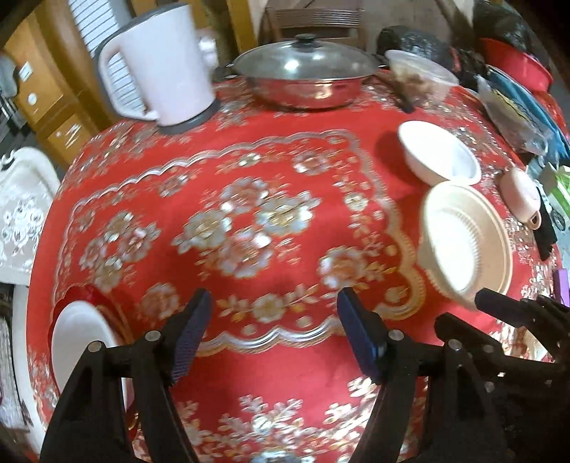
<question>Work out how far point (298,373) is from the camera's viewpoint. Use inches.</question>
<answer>About 6.7 inches.</answer>
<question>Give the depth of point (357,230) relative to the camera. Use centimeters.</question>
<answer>About 22.7 centimeters.</answer>
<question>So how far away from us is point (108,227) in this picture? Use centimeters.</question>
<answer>About 27.5 centimeters.</answer>
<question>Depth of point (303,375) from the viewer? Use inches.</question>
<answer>About 6.6 inches.</answer>
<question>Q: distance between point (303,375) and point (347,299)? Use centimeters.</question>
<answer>About 11.6 centimeters.</answer>
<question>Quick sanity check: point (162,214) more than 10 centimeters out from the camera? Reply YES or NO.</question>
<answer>YES.</answer>
